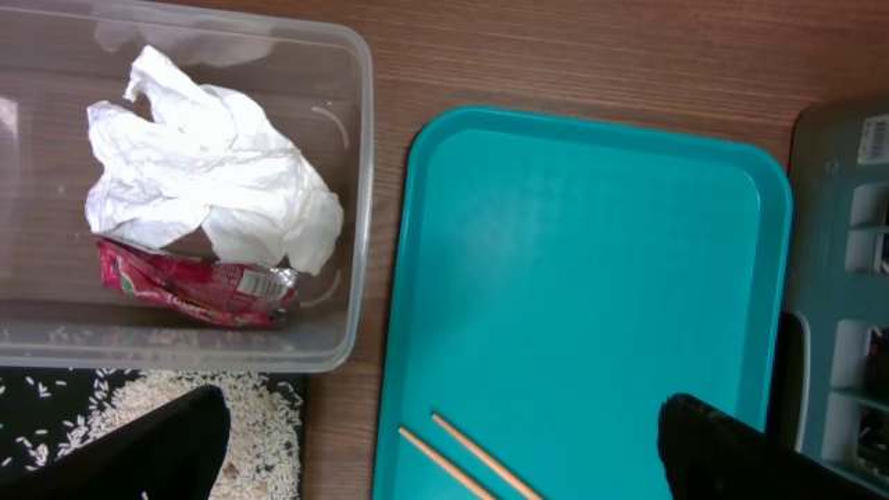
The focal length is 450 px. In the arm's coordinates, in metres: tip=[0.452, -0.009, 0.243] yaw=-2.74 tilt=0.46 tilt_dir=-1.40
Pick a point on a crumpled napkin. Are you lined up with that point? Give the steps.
Crumpled napkin: at (210, 167)
Where the gripper would land: (406, 294)
Gap right in the picture ~ -0.130 m
Gap up in the picture ~ 0.086 m
Picture right, in the arm's axes = (cos(yaw), sin(yaw)) = (cos(-2.74), sin(-2.74)) = (-0.920, -0.391)
Picture up, in the arm's axes = (-sin(yaw), cos(yaw)) = (0.391, -0.920)
Move = gap right * picture right + gap up * picture up = -0.130 * (-0.920, -0.391) + 0.086 * (0.391, -0.920) = (0.153, -0.028) m
Goal = tip + move = (0.452, -0.009) + (0.153, -0.028) = (0.605, -0.037) m
Length of the move = sqrt(0.153**2 + (-0.028)**2) = 0.156 m
Lined up (within 0.02 m)? 0.156 >= 0.02, so no
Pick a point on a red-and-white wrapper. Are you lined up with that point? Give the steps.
Red-and-white wrapper: at (196, 284)
Where the gripper would land: (406, 294)
Gap right in the picture ~ -0.143 m
Gap up in the picture ~ 0.008 m
Picture right, in the arm's axes = (cos(yaw), sin(yaw)) = (cos(-2.74), sin(-2.74)) = (-0.920, -0.391)
Picture up, in the arm's axes = (-sin(yaw), cos(yaw)) = (0.391, -0.920)
Move = gap right * picture right + gap up * picture up = -0.143 * (-0.920, -0.391) + 0.008 * (0.391, -0.920) = (0.135, 0.049) m
Goal = tip + move = (0.452, -0.009) + (0.135, 0.049) = (0.587, 0.040) m
Length of the move = sqrt(0.135**2 + 0.049**2) = 0.144 m
Lined up (within 0.02 m)? 0.144 >= 0.02, so no
